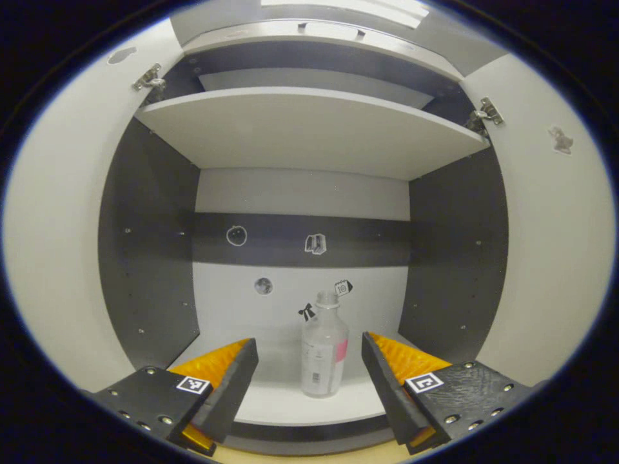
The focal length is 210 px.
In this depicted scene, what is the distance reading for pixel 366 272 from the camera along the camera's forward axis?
0.448m

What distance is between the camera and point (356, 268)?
0.446m

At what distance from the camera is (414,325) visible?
0.393 m

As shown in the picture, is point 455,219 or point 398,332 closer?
point 455,219

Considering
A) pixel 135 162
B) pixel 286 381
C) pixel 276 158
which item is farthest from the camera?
pixel 276 158

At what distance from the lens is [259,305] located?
0.415 meters

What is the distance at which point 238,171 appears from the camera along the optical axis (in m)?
0.425

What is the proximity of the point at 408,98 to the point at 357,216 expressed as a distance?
1.130ft

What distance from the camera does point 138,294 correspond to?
0.207 metres

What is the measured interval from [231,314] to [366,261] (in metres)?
0.335

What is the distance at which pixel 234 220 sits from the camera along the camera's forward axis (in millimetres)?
417

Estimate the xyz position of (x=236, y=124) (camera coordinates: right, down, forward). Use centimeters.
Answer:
(-10.3, -17.7, 24.6)

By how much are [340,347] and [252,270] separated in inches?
10.33

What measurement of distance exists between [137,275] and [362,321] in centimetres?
47.0

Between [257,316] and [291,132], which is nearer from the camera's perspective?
[291,132]

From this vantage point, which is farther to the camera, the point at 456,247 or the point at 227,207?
the point at 227,207

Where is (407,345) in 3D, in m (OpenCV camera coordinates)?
(0.236, 0.302, 0.379)

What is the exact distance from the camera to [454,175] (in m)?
0.314

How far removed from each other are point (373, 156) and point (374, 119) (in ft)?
0.430

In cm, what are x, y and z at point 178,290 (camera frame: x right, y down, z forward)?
(-25.8, 13.2, 33.2)

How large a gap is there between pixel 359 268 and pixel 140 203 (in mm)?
445

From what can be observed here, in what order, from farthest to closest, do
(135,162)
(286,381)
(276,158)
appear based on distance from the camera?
(276,158) → (286,381) → (135,162)

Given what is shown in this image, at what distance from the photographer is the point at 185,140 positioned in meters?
0.271
